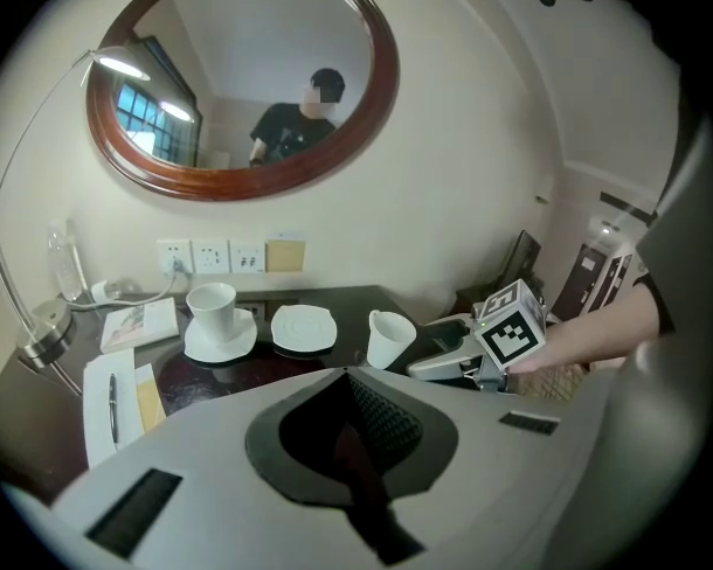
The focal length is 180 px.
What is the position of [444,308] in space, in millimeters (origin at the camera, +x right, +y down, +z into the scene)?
(586, 161, 1111)

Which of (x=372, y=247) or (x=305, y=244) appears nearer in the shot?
(x=305, y=244)

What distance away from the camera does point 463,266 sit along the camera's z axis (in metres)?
0.963

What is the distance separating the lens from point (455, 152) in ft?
1.760

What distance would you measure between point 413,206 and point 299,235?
40.1cm

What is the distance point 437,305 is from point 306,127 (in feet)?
3.485

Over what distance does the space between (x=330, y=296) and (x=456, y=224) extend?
0.663 metres

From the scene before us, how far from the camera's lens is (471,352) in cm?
20.4

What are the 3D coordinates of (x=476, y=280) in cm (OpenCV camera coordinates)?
(87.9, -2.4, 116.9)

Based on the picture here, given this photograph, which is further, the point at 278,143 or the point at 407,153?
the point at 407,153

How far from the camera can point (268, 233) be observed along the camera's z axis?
405mm

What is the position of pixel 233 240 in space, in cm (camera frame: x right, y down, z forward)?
(-30.2, -11.0, 36.9)

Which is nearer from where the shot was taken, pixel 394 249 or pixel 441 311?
pixel 394 249

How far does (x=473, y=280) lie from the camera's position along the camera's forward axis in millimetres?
1148

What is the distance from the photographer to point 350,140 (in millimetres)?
363

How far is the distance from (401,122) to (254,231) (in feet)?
1.733

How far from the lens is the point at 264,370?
0.266 metres

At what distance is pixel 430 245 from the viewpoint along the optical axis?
28.41 inches

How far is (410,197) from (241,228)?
0.527 meters

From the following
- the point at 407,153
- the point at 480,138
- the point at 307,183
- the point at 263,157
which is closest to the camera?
the point at 263,157

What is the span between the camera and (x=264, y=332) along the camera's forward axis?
338 millimetres

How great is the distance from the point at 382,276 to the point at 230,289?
514 millimetres

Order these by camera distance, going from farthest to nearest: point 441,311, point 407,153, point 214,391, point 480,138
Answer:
point 441,311, point 480,138, point 407,153, point 214,391
